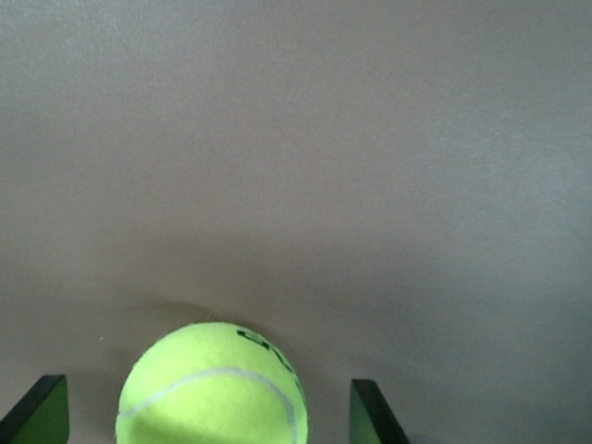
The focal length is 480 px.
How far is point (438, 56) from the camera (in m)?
0.186
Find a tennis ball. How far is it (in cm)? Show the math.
Pixel: (212, 427)
Endpoints: (117, 416), (306, 416)
Size in the image = 306 − 117 = 189 px
Real size ≈ 6.2 cm
Distance = focal length × real size / size in the image = 480 × 6.2 / 189 = 15.7 cm
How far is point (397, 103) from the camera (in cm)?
18.7
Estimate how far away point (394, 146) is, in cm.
19.0
